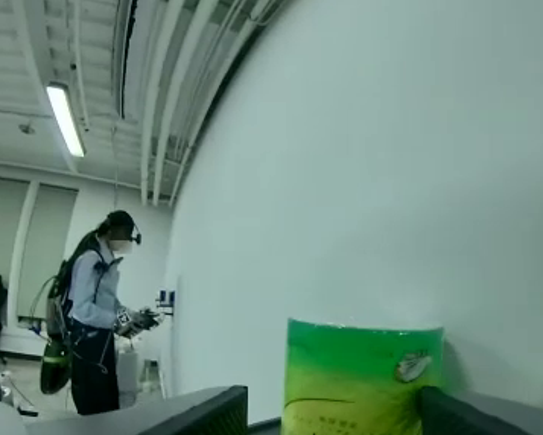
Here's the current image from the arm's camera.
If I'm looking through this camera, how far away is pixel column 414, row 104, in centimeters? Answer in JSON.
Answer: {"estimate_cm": 18.8}
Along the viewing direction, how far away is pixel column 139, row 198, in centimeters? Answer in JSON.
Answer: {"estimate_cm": 390.3}
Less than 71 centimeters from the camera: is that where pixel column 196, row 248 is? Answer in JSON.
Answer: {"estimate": false}
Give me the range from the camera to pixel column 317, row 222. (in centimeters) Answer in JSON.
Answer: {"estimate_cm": 27.3}
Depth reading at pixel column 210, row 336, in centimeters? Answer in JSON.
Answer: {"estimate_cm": 59.8}
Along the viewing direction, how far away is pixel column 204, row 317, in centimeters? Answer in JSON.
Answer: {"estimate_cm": 68.9}
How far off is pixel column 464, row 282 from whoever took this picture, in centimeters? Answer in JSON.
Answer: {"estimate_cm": 10.8}
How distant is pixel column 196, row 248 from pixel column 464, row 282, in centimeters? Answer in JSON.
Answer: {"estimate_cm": 100.5}
